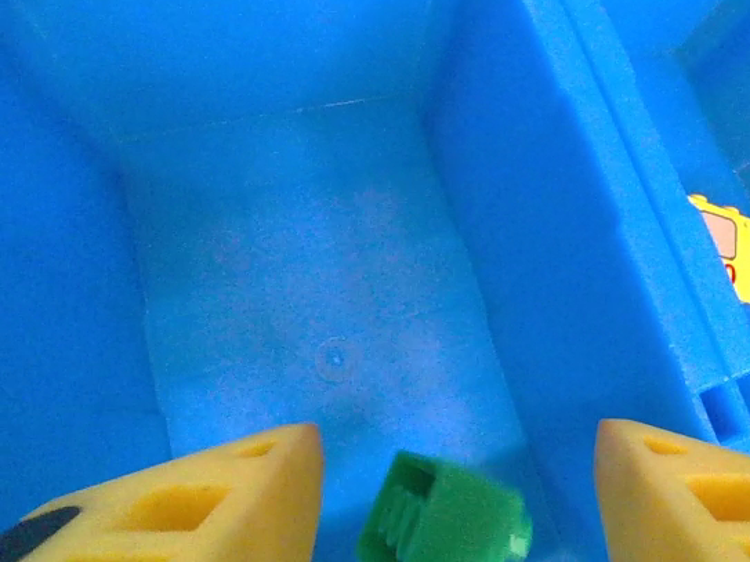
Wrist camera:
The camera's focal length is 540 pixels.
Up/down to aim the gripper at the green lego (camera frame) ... down
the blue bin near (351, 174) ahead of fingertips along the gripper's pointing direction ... 16 cm
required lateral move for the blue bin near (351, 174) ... left
